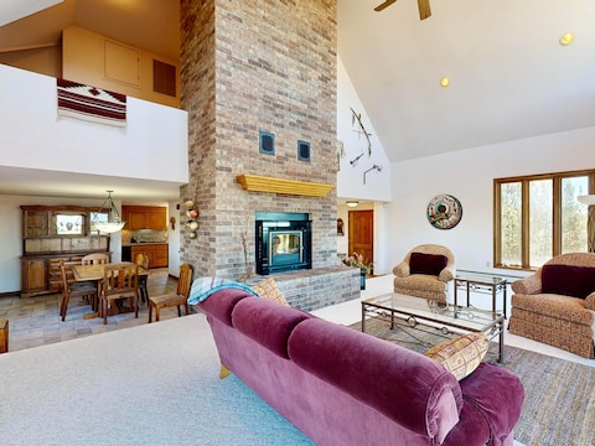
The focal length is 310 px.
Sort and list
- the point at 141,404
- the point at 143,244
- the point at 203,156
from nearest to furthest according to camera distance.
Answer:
1. the point at 141,404
2. the point at 203,156
3. the point at 143,244

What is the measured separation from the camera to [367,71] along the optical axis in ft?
21.1

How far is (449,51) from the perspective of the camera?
524cm

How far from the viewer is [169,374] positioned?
2.82m

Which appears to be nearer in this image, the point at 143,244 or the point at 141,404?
the point at 141,404

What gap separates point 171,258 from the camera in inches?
343

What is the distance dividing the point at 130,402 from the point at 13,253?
240 inches

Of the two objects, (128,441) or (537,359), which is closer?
(128,441)

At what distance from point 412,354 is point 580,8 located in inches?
221

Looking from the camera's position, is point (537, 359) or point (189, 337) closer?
point (537, 359)

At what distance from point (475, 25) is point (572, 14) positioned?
1.21 m

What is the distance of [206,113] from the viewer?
15.0ft

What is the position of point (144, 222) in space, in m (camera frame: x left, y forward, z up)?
(4.73, 10.15, 0.02)

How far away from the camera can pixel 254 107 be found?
4.73 metres

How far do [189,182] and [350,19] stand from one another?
4.24 meters

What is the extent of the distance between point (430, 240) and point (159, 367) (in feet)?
21.1

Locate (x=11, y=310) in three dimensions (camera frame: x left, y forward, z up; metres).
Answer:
(4.66, 5.49, -1.43)

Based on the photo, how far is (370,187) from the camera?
7.67m

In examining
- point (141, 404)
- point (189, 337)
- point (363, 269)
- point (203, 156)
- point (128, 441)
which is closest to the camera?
point (128, 441)

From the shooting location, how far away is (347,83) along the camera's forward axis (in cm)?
691

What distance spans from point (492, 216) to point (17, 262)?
977 cm

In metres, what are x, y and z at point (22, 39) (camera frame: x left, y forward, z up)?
(4.86, 5.95, 3.28)

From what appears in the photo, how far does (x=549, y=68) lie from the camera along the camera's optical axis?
186 inches
